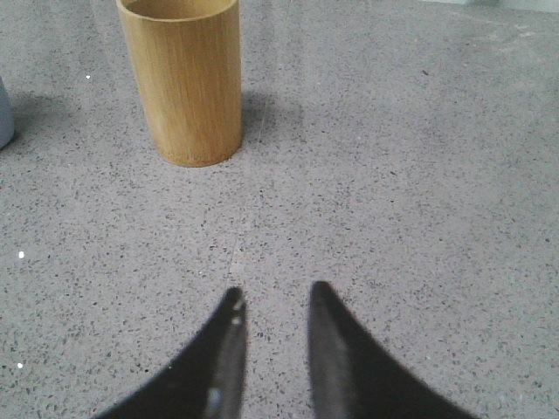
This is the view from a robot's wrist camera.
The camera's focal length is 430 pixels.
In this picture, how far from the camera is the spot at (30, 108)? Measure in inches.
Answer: 16 in.
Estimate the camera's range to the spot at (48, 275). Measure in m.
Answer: 0.29 m.
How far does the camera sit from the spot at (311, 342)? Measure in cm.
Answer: 10 cm.
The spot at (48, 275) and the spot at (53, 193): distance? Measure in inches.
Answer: 3 in.
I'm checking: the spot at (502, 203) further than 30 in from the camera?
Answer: No.
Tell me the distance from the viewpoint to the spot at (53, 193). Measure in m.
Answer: 0.34 m.
